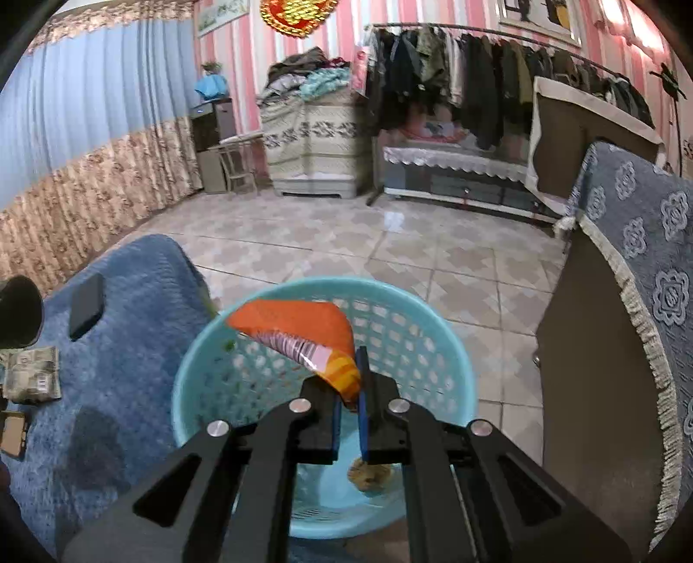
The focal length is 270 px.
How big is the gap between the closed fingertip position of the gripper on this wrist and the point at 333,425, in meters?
0.06

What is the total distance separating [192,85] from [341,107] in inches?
81.33

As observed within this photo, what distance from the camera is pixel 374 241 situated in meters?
1.41

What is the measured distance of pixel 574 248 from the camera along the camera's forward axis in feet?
1.64

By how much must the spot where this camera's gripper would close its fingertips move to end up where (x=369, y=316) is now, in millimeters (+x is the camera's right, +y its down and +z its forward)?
(24, 1, 175)

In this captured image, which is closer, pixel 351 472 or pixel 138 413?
pixel 138 413

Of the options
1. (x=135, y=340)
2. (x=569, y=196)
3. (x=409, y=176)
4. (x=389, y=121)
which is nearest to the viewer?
(x=135, y=340)

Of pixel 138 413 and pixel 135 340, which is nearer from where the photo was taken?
pixel 138 413

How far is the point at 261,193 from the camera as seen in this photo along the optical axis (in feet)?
7.60

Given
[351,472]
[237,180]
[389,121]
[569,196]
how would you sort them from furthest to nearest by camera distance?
1. [237,180]
2. [389,121]
3. [569,196]
4. [351,472]

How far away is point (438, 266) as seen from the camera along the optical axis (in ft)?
3.92

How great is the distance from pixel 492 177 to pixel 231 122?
8.362 ft

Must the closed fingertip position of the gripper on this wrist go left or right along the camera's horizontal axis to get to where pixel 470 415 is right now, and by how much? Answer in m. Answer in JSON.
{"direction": "right", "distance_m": 0.084}

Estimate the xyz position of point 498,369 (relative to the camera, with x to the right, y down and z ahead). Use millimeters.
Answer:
(486, 275, 729)

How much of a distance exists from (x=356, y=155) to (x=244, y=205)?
3.388ft

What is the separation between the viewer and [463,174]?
5.291ft

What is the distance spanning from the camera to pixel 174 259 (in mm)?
427

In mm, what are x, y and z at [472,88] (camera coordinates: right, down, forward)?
(737, -1161, 1133)

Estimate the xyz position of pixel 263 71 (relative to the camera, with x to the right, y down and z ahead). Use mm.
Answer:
(-822, -2080, 1891)

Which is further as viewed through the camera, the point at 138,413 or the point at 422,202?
the point at 422,202

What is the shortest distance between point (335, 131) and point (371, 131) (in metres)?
0.29

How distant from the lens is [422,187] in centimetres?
177.8

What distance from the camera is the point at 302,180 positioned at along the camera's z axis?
1.96 metres

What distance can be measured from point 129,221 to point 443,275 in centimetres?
283.1

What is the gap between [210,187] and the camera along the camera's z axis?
2564 mm

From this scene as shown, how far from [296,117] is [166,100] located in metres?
1.70

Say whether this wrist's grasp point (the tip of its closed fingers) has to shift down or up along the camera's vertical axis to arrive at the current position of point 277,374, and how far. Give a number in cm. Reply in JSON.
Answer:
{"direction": "down", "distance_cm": 8.2}
